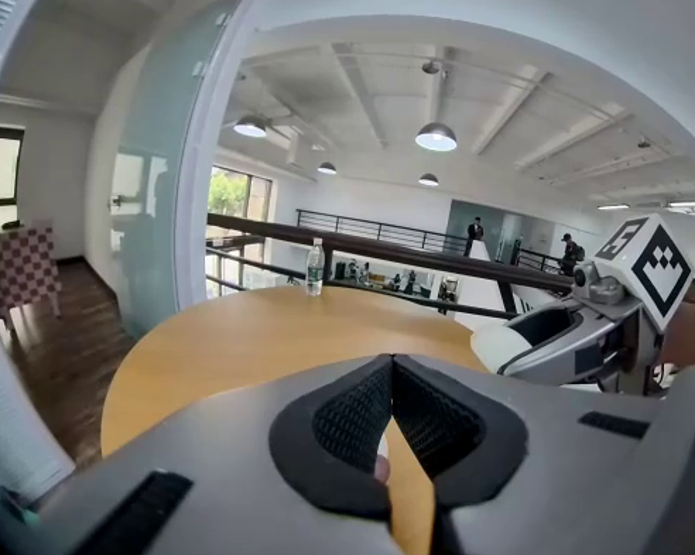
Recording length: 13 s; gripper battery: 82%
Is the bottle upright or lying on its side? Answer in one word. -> Upright
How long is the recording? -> The recording is 13 seconds long.
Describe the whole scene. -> A gripper with dark textured fingers is held over a rounded wooden table, and another gripper carrying a patterned marker cube is on the right. Behind the table, a dark railing overlooks a large white space with hanging lamps and a couple of people in the distance. On the left there is a glass door and a checkered seat on a dark wood floor.
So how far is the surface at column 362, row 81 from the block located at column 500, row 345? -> 15.1 feet
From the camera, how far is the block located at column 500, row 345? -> 0.5 feet
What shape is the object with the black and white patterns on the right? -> It is shaped like a cube.
